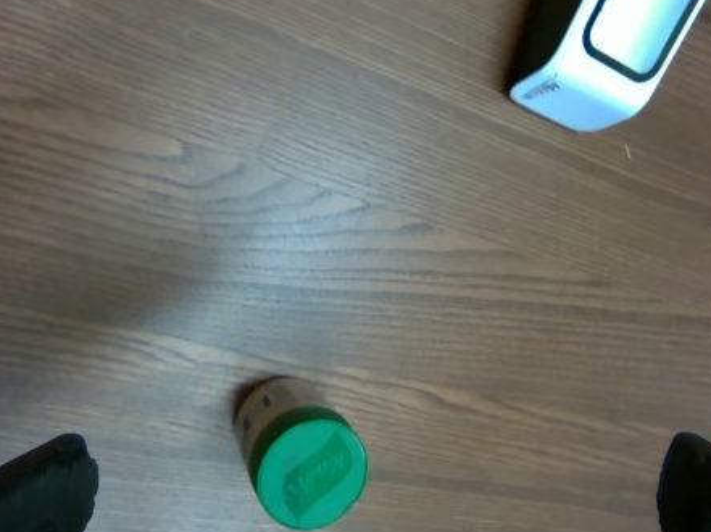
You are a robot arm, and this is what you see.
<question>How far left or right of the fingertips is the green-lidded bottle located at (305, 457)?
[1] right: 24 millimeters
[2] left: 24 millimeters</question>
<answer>2</answer>
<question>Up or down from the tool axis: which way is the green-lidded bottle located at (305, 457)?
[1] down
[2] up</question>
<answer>1</answer>
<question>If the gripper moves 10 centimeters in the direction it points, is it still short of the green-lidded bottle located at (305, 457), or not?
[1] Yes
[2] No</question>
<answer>1</answer>
